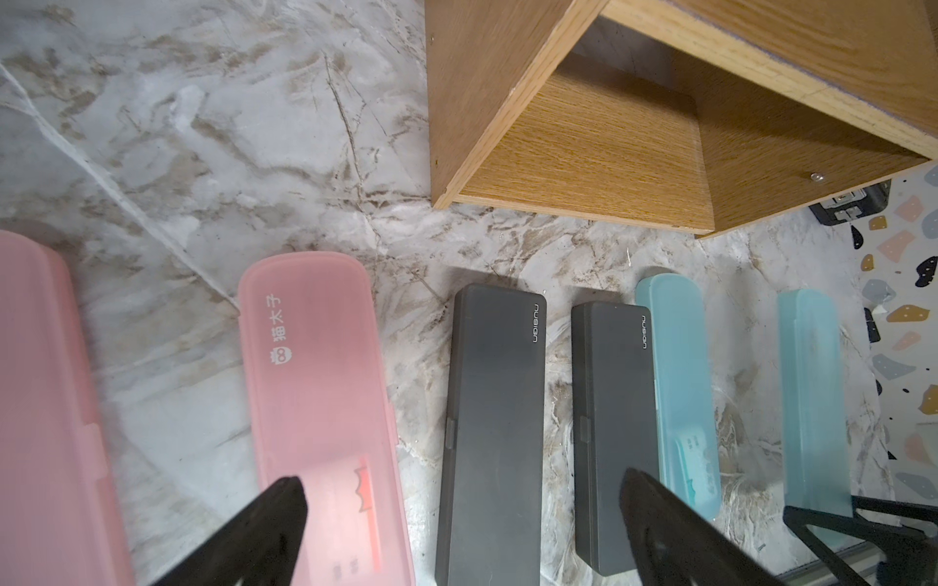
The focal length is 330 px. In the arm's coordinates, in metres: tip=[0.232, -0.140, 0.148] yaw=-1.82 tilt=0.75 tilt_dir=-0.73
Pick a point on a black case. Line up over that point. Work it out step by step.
Black case: pixel (493, 442)
Where the gripper would land: (386, 424)
Gap right in the picture: about 0.069 m
Gap up in the picture: about -0.013 m
Picture right, in the arm's axes = (cos(yaw), sin(yaw)) = (cos(-1.82), sin(-1.82)) = (-0.247, -0.969)
Picture up, in the arm's axes = (-sin(yaw), cos(yaw)) = (0.969, -0.247)
Move = gap right * picture right + gap up * picture up = 0.069 * (-0.247, -0.969) + (-0.013) * (0.969, -0.247) = (-0.030, -0.064) m
New position = tip + move = (0.232, -0.140) + (-0.030, -0.064) = (0.202, -0.204) m
Distance to move = sqrt((-0.030)^2 + (-0.064)^2) = 0.071 m
Lined up to begin with (within 0.02 m)? 0.071 >= 0.02, so no
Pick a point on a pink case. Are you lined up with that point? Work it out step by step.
Pink case: pixel (324, 428)
Where the gripper would land: (386, 424)
Gap right in the picture: about -0.036 m
Gap up in the picture: about 0.001 m
Picture right, in the arm's axes = (cos(yaw), sin(yaw)) = (cos(-1.82), sin(-1.82)) = (-0.247, -0.969)
Picture up, in the arm's axes = (-sin(yaw), cos(yaw)) = (0.969, -0.247)
Move = gap right * picture right + gap up * picture up = -0.036 * (-0.247, -0.969) + 0.001 * (0.969, -0.247) = (0.010, 0.035) m
New position = tip + move = (0.232, -0.140) + (0.010, 0.035) = (0.242, -0.105) m
Distance to move = sqrt(0.010^2 + 0.035^2) = 0.036 m
Lined up (within 0.02 m)? 0.036 >= 0.02, so no
